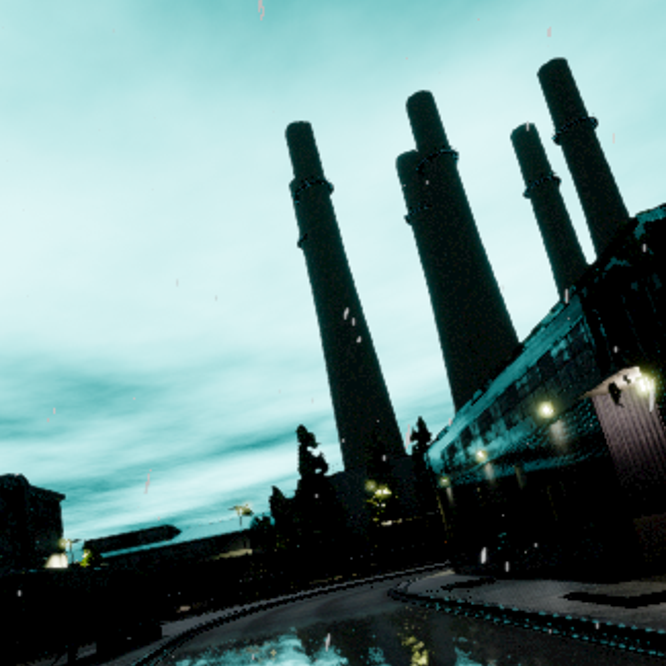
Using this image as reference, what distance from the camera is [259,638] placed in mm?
24854

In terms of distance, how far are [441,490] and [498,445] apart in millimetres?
14031

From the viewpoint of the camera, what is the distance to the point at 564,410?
2117 cm

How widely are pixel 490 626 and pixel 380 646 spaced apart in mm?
2953

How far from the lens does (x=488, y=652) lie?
13.4 m

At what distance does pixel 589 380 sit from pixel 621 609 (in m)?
6.63

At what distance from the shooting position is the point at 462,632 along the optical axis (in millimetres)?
17019

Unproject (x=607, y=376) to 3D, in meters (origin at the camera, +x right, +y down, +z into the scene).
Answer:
(6.51, 1.27, 17.06)

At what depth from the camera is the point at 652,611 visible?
1350 centimetres

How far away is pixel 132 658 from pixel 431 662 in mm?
14597

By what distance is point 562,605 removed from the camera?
16.8 m

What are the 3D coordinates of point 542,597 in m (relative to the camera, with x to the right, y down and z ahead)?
(6.00, 7.94, 19.47)

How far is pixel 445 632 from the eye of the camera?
17.5 meters

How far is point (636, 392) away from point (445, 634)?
8.43 m

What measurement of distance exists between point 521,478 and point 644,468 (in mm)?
7845

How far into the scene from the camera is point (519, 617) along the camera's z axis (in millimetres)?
17254

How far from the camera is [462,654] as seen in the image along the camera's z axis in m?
13.7

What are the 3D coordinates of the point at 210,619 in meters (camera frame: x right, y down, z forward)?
(-7.93, 18.68, 39.43)
